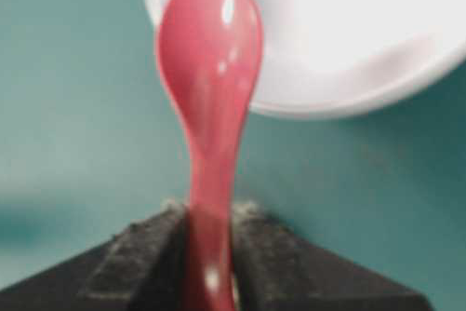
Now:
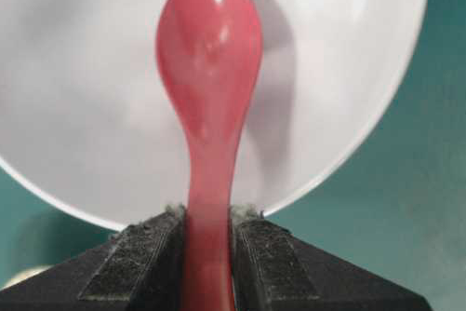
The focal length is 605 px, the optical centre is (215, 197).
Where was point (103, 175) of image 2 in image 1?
[267, 91]
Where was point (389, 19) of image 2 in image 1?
out of view
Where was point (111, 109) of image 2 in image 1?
[273, 63]
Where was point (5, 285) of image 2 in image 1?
hidden
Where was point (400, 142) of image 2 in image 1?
out of view
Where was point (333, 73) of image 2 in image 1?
[463, 1]
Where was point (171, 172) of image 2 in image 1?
[323, 91]
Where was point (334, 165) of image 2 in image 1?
out of view
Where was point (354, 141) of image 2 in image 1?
out of view
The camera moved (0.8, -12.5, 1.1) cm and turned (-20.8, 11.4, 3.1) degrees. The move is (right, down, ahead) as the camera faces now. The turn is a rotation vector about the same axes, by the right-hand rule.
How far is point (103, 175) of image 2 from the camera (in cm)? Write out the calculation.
Match in image 1: (267, 91)
Lens distortion: small
Corrected for the turn = (267, 91) rotated by (20.8, -11.4, -3.1) degrees = (130, -164)
Disparity in y = -164 - 175 = -339 px
Pixels from centre = -164 - 197 = -361 px
Depth = (focal length * move down - pixels from centre * move ahead) / disparity = (605 * (-12.5) - (-361) * 1.1) / (-339) = (-7562.5 - (-397.1)) / (-339) = -7165.4 / (-339) = 21.1 cm
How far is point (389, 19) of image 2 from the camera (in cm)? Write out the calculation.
Match in image 1: out of view, so can't triangulate
Depth by eye ≈ 18.0 cm
